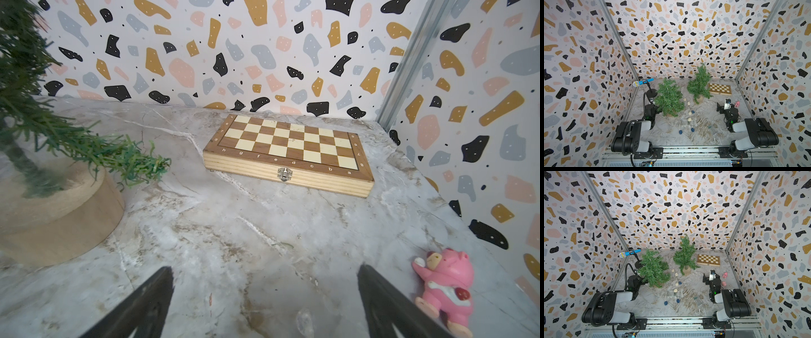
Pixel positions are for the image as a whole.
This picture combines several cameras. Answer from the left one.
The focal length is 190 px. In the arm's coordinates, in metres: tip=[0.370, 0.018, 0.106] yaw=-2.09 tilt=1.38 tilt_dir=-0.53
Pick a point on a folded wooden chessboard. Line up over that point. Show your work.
Folded wooden chessboard: pixel (289, 149)
Going straight down, the gripper lands at: (258, 334)
Offset right in the picture ≈ 0.037 m
Offset up in the picture ≈ 0.199 m
Picture right, in the arm's axes = (cos(yaw), sin(yaw)) = (cos(-2.09), sin(-2.09)) = (-0.496, -0.868)
Picture up, in the arm's axes = (-sin(yaw), cos(yaw)) = (0.868, -0.496)
Move = offset right × picture right + offset up × picture up = 0.037 × (-0.496, -0.868) + 0.199 × (0.868, -0.496) = (0.154, -0.131) m
Target = tip + move = (0.370, 0.018) + (0.154, -0.131) = (0.524, -0.113) m
Distance to move = √(0.154² + (-0.131)²) = 0.202 m
Already lined up (within 0.02 m)? 0.202 ≥ 0.02, so no
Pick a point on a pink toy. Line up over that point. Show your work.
Pink toy: pixel (447, 286)
Going straight down, the gripper lands at: (258, 334)
Offset right in the picture ≈ 0.161 m
Offset up in the picture ≈ 0.029 m
Picture right, in the arm's axes = (cos(yaw), sin(yaw)) = (cos(-2.09), sin(-2.09)) = (-0.496, -0.868)
Picture up, in the arm's axes = (-sin(yaw), cos(yaw)) = (0.868, -0.496)
Move = offset right × picture right + offset up × picture up = 0.161 × (-0.496, -0.868) + 0.029 × (0.868, -0.496) = (-0.055, -0.154) m
Target = tip + move = (0.370, 0.018) + (-0.055, -0.154) = (0.315, -0.136) m
Distance to move = √((-0.055)² + (-0.154)²) = 0.164 m
Already lined up (within 0.02 m)? 0.164 ≥ 0.02, so no
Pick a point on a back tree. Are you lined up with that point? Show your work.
Back tree: pixel (102, 155)
Going straight down, the gripper lands at: (258, 334)
Offset right in the picture ≈ -0.125 m
Offset up in the picture ≈ 0.071 m
Picture right, in the arm's axes = (cos(yaw), sin(yaw)) = (cos(-2.09), sin(-2.09)) = (-0.496, -0.868)
Picture up, in the arm's axes = (-sin(yaw), cos(yaw)) = (0.868, -0.496)
Move = offset right × picture right + offset up × picture up = -0.125 × (-0.496, -0.868) + 0.071 × (0.868, -0.496) = (0.124, 0.073) m
Target = tip + move = (0.370, 0.018) + (0.124, 0.073) = (0.494, 0.091) m
Distance to move = √(0.124² + 0.073²) = 0.144 m
Lined up (within 0.02 m)? 0.144 ≥ 0.02, so no
